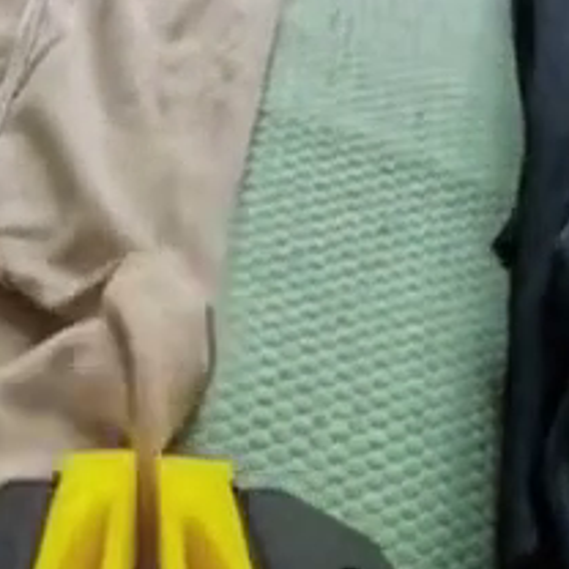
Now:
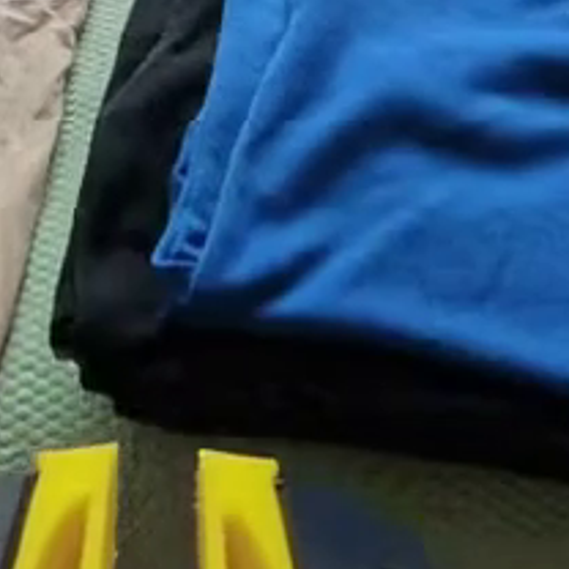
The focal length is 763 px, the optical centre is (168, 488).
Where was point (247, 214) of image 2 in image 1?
out of view
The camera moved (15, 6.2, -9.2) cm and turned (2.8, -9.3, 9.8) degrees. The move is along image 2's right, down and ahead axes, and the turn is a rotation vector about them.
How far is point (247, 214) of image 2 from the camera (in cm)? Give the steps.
In image 1: out of view, so can't triangulate
Estimated depth ≈ 23.8 cm
